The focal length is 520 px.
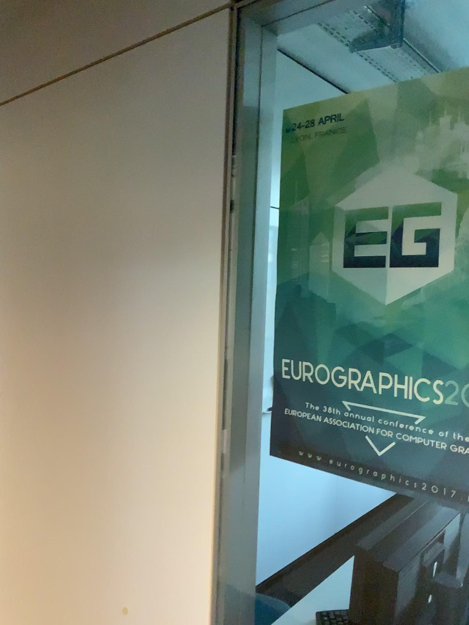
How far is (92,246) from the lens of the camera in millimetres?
1101

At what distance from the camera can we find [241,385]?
876 millimetres

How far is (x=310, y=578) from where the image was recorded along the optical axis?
2.19m

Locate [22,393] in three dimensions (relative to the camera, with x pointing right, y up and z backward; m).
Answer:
(-0.53, -0.22, -1.30)

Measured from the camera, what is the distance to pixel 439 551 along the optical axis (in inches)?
46.7

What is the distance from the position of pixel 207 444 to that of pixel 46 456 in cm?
54

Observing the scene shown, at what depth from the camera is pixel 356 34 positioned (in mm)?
2557

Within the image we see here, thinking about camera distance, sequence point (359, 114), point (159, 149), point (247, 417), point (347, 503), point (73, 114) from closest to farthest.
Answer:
point (359, 114), point (247, 417), point (159, 149), point (73, 114), point (347, 503)

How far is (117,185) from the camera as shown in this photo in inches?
41.1

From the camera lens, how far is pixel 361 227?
81 cm

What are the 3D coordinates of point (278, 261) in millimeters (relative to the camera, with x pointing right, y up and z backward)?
(80, 79, -929)

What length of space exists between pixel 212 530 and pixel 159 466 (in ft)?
0.53

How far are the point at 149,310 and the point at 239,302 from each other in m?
0.20

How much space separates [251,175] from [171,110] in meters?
0.21

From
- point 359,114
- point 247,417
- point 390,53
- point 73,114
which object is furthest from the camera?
point 390,53

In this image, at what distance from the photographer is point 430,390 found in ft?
2.42

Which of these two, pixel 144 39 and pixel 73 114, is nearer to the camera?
pixel 144 39

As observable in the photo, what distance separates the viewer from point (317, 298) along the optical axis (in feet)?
2.83

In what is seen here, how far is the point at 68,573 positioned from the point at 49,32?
1.25 m

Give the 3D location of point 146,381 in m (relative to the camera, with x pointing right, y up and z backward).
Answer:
(-0.17, -0.14, -0.99)

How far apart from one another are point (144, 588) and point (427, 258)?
0.79 metres

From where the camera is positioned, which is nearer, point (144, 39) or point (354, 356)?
point (354, 356)
